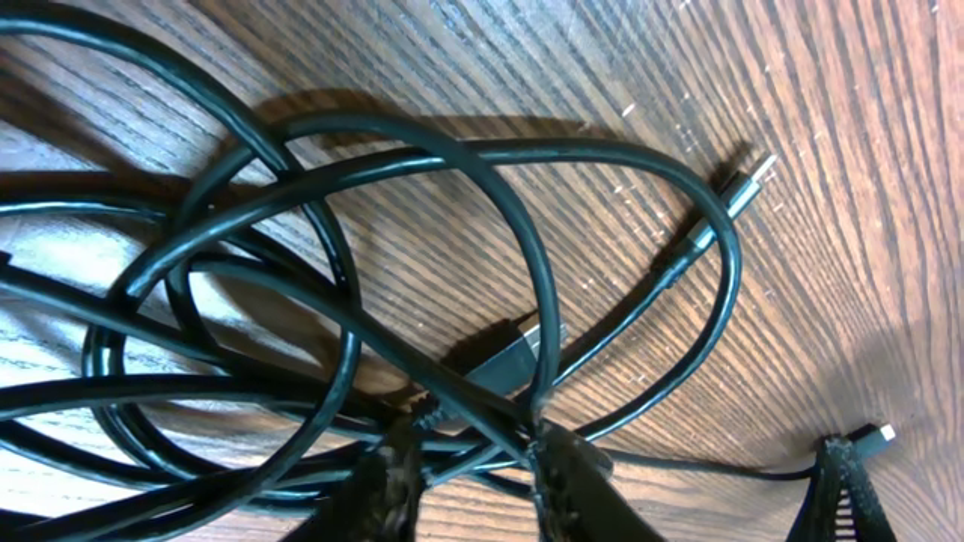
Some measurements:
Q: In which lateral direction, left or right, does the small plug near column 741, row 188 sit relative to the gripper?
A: Right!
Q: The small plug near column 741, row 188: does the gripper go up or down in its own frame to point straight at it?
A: It's up.
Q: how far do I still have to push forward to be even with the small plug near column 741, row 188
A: About 5.5 centimeters along the axis.
